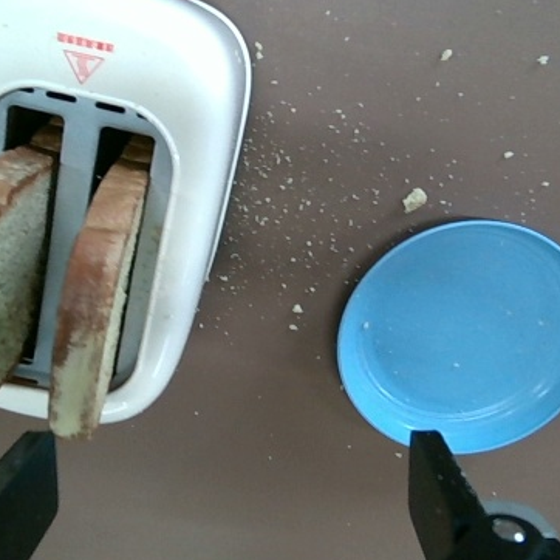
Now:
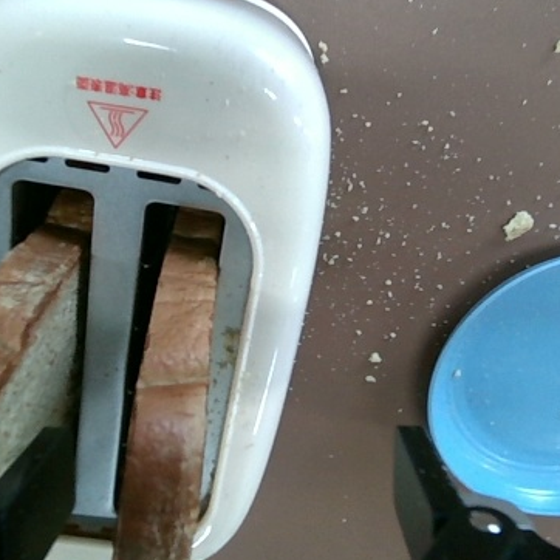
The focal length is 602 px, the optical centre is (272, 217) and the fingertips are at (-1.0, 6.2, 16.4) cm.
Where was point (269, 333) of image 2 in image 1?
[184, 225]
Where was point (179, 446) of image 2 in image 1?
[103, 257]
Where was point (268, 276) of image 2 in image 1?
[183, 182]
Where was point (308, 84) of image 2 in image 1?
[218, 49]
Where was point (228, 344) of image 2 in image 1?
[154, 235]
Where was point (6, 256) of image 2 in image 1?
[0, 153]
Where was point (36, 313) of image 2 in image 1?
[18, 185]
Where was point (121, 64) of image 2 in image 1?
[88, 26]
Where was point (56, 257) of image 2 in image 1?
[35, 159]
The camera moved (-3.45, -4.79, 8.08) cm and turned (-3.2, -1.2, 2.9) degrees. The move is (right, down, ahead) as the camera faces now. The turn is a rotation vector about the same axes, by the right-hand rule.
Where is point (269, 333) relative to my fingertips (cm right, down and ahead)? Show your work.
In image 1: (184, 225)
Lens distortion: small
Without the rotation = (184, 225) rotated by (3.2, 1.2, -2.9) degrees = (196, 196)
Parallax in y = 196 - 333 = -137 px
Pixels from centre = 196 - 217 = -21 px
Depth = (focal length × move down - pixels from centre × move ahead) / parallax = (602 × (-4.79) - (-21) × 8.08) / (-137) = (-2883.58 - (-169.68)) / (-137) = -2713.9 / (-137) = 19.8 cm
Right of the camera = (x - centre x) × depth / focal length = (269 - 272) × 19.8 / 602 = -0.1 cm
Down from the camera = (y - centre y) × depth / focal length = (333 - 217) × 19.8 / 602 = 3.8 cm
Offset = (right, down, depth) - fingertips = (-0.1, 3.8, 19.8) - (-1.0, 6.2, 16.4) = (0.9, -2.4, 3.4) cm
If I closed now, would that point be between the fingertips? no
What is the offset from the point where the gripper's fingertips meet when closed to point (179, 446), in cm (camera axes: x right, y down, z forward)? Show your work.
In image 1: (103, 257)
Lens distortion: small
Without the rotation = (103, 257) rotated by (3.2, 1.2, -2.9) degrees = (118, 231)
Parallax in y = 231 - 446 = -215 px
Pixels from centre = 231 - 217 = 14 px
Depth = (focal length × move down - pixels from centre × move ahead) / parallax = (602 × (-4.79) - 14 × 8.08) / (-215) = (-2883.58 - 113.12) / (-215) = -2996.7 / (-215) = 13.9 cm
Right of the camera = (x - centre x) × depth / focal length = (179 - 272) × 13.9 / 602 = -2.1 cm
Down from the camera = (y - centre y) × depth / focal length = (446 - 217) × 13.9 / 602 = 5.3 cm
Offset = (right, down, depth) - fingertips = (-2.1, 5.3, 13.9) - (-1.0, 6.2, 16.4) = (-1.1, -0.9, -2.5) cm
If I closed now, would that point be between the fingertips? maybe
